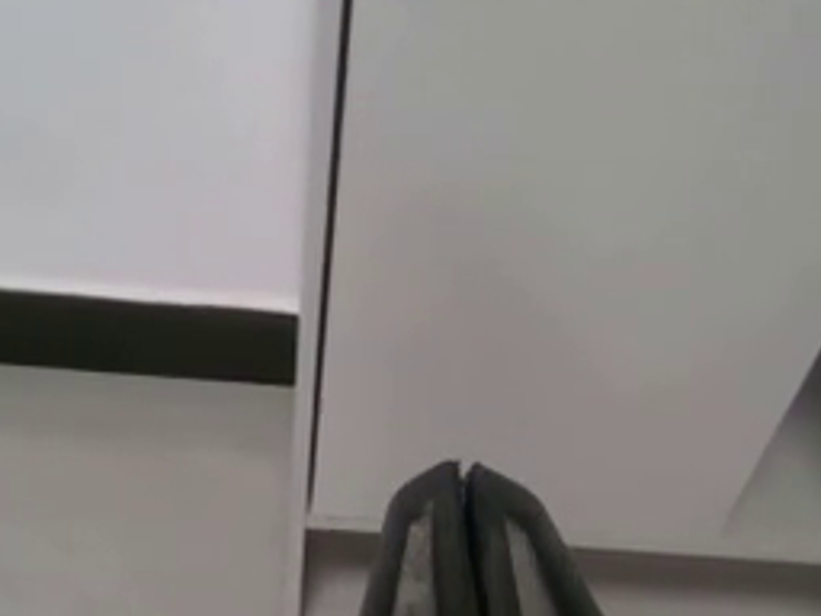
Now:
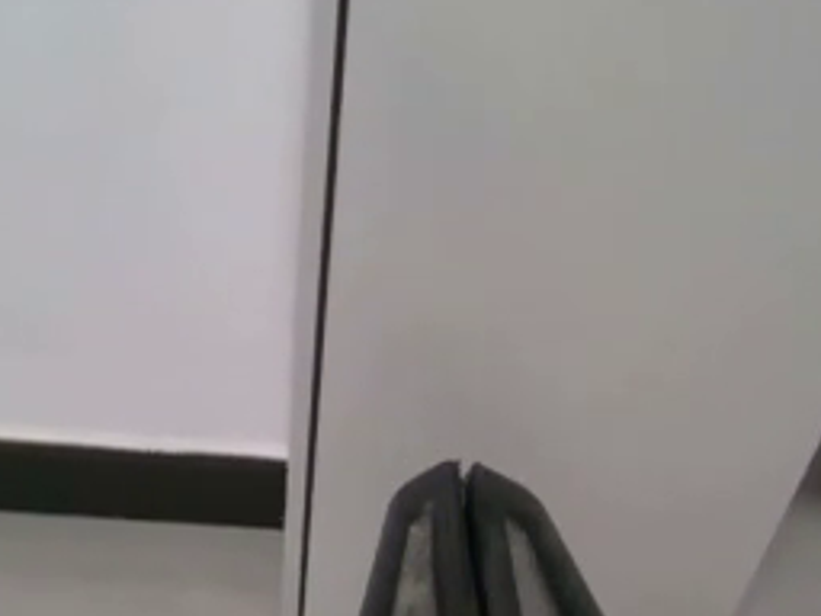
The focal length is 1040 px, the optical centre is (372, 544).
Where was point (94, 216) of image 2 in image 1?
[96, 48]
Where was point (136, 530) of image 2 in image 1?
[144, 387]
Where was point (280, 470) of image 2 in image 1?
[291, 324]
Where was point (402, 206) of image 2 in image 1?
[424, 25]
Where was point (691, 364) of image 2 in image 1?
[723, 206]
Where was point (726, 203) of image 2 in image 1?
[770, 26]
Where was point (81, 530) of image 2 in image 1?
[88, 386]
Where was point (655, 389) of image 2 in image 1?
[684, 233]
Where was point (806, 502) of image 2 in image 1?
out of view
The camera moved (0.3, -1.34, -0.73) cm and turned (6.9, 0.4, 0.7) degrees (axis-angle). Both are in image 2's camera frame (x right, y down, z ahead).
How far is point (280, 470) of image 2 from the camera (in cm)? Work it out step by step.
Same point in image 1: (291, 324)
Lens distortion: small
Without the rotation = (291, 324) rotated by (-6.9, -0.4, -0.7) degrees = (283, 453)
Shift in y = 453 - 470 = -17 px
Pixels from centre = 453 - 544 = -91 px
Depth = (focal length * move down - pixels from centre * move ahead) / shift = (1040 * (-1.34) - (-91) * (-0.73)) / (-17) = (-1393.6 - 66.43) / (-17) = -1460.03 / (-17) = 85.9 cm
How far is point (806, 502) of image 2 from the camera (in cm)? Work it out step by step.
Same point in image 1: out of view, so can't triangulate
Depth by eye: about 79.9 cm
